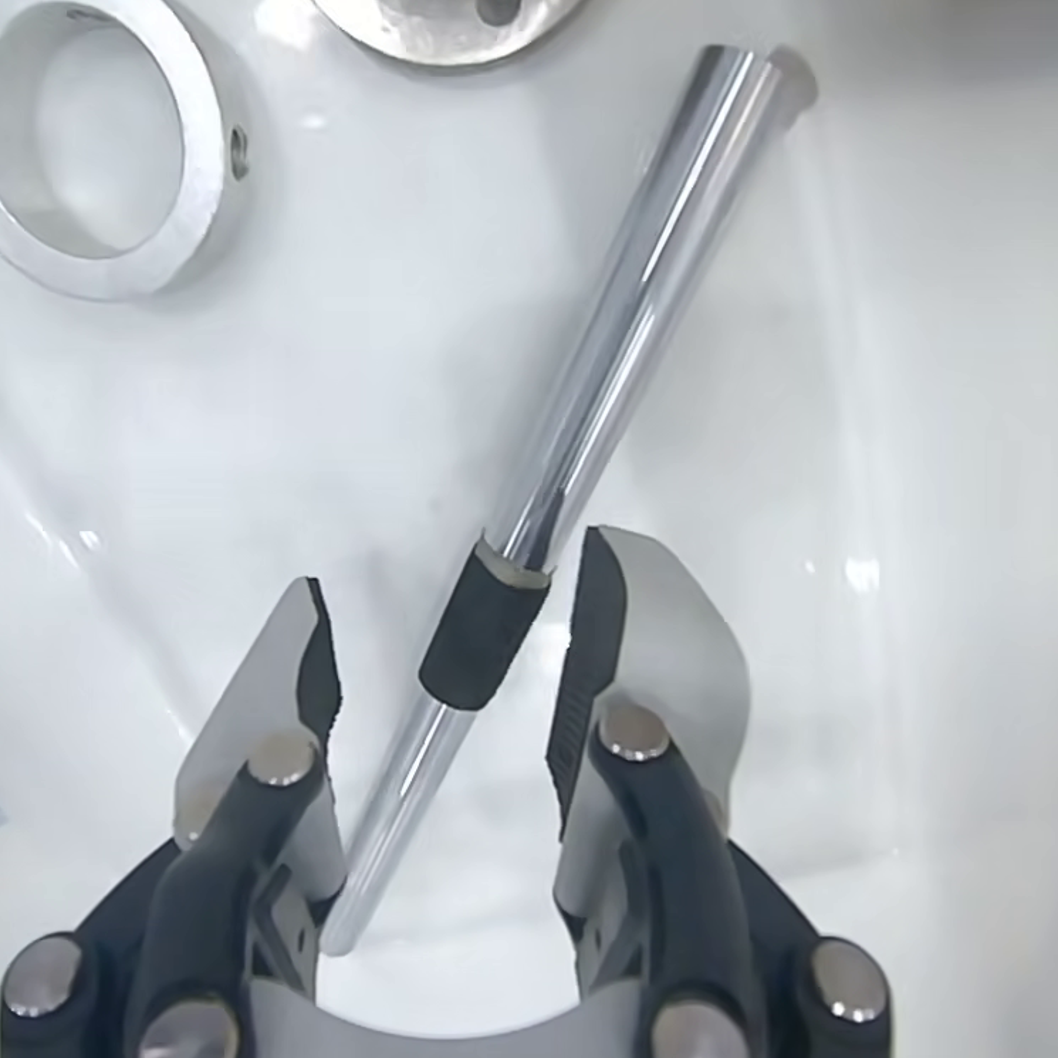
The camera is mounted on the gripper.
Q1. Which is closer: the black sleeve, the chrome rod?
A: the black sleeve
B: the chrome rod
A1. B

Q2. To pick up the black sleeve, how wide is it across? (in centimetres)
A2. 1.9 cm

